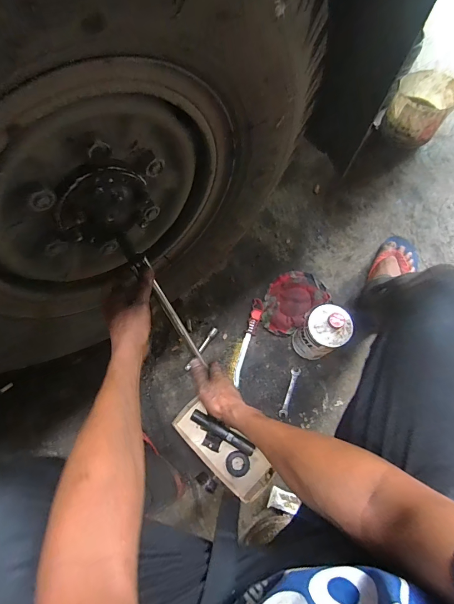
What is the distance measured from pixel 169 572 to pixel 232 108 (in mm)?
553

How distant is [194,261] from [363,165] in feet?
2.089

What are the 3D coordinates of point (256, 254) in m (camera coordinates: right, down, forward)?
(0.079, -0.131, 0.892)

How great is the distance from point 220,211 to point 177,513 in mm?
638

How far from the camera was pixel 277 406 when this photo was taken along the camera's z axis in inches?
30.35

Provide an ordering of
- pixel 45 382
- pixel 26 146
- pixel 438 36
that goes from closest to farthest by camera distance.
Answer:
1. pixel 26 146
2. pixel 45 382
3. pixel 438 36

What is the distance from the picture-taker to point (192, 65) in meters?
0.333

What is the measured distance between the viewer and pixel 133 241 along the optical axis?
0.588 m

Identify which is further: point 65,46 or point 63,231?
point 63,231

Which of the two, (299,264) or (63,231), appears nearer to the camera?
(63,231)

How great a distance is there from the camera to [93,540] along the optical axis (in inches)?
10.16

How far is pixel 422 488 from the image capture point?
12.68 inches

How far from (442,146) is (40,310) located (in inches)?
45.50

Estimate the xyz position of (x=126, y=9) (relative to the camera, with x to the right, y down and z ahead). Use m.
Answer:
(-0.076, -0.223, 0.246)

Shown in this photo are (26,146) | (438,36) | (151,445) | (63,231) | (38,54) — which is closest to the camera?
(38,54)

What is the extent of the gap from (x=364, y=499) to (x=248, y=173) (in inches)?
18.48

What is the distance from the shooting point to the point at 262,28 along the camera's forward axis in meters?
0.333

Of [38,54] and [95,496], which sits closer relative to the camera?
[38,54]

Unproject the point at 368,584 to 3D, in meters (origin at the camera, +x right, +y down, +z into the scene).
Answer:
(0.115, 0.229, 0.269)

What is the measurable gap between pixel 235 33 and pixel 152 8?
98mm

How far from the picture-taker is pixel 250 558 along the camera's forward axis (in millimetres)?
393

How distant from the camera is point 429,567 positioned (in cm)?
26.3

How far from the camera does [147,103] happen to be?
1.249 feet
